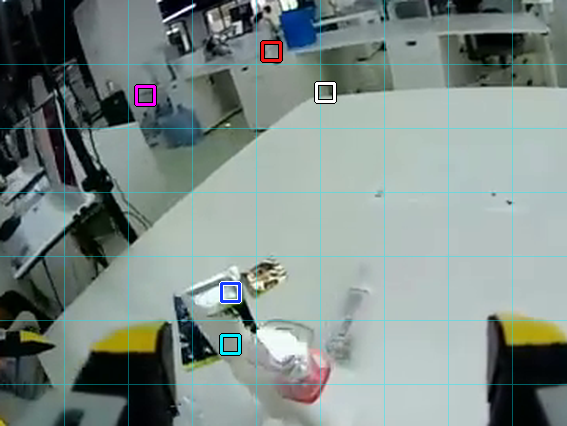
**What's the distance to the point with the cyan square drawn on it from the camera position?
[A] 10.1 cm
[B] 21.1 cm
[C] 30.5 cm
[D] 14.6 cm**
B

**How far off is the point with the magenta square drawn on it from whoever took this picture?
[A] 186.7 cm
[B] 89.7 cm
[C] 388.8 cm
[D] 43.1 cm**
C

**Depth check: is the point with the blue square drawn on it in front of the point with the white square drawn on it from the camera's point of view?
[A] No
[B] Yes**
B

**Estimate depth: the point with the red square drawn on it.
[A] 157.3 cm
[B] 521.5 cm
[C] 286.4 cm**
C

